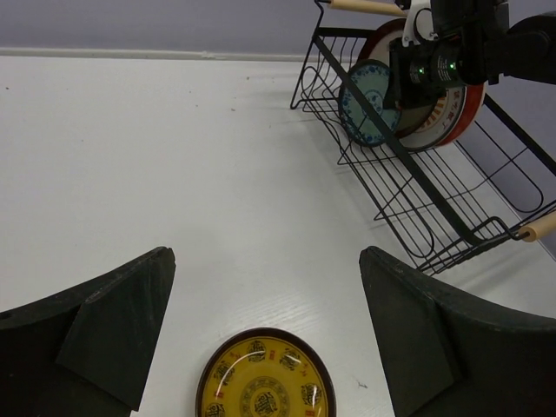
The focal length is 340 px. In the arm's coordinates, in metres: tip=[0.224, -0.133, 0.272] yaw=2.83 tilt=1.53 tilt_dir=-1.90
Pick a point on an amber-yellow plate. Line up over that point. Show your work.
Amber-yellow plate: pixel (265, 373)
Where the gripper would land: (198, 373)
Error right in the image: about 0.073 m
Error up in the image: about 0.005 m
Image right, in the arm's axes = (cos(yaw), sin(yaw)) = (cos(2.83), sin(2.83)) = (-0.952, 0.307)
Image up, in the arm's axes = (-sin(yaw), cos(yaw)) = (-0.307, -0.952)
Move = error right * image right + error up * image up = 0.073 * (-0.952, 0.307) + 0.005 * (-0.307, -0.952) = (-0.071, 0.018) m
Target = tip + move = (0.224, -0.133) + (-0.071, 0.018) = (0.153, -0.115) m
Distance to move = sqrt((-0.071)^2 + 0.018^2) = 0.073 m
Lined up to begin with (within 0.02 m)? 0.073 >= 0.02, so no
